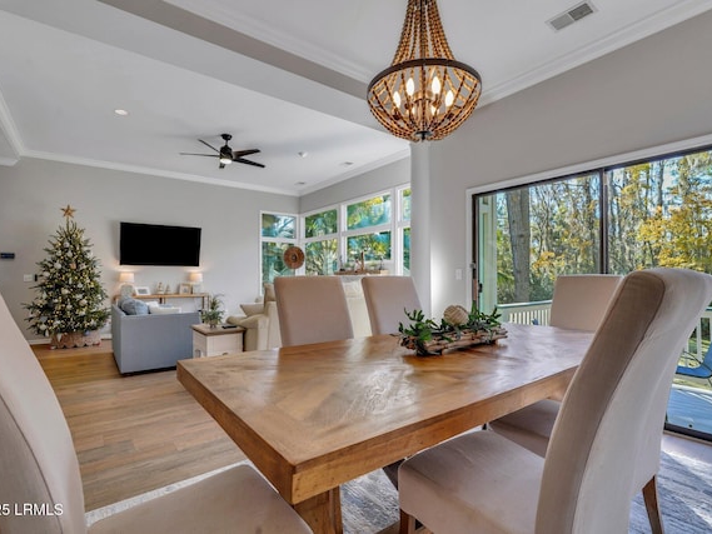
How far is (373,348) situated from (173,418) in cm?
206

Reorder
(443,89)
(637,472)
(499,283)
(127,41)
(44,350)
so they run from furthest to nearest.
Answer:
(44,350), (499,283), (127,41), (443,89), (637,472)

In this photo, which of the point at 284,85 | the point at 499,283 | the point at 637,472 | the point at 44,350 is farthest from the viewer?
the point at 44,350

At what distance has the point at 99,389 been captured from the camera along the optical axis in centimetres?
355

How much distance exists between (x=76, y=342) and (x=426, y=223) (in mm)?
5533

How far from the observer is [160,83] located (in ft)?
12.3

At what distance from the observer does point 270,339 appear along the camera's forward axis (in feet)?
12.1

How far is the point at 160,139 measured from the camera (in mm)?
5312

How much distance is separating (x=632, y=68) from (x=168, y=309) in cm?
522

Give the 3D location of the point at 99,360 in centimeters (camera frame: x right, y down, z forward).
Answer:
(-326, 119, 476)

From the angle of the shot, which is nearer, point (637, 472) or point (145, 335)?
point (637, 472)

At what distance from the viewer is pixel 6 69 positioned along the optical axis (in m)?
3.55

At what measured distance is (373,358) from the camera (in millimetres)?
1472

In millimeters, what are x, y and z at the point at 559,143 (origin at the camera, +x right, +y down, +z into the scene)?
(1773, -1075, 3151)

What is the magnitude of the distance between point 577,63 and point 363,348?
3.05m

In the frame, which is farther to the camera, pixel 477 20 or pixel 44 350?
pixel 44 350

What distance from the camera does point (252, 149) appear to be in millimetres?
5718

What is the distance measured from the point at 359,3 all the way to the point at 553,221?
2.41 m

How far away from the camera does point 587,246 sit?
10.1 feet

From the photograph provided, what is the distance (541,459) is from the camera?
3.82 feet

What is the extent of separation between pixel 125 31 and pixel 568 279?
339 cm

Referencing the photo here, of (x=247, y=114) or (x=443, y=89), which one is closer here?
(x=443, y=89)

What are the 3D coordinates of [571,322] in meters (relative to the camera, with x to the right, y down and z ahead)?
(1.39, 0.36, 2.34)
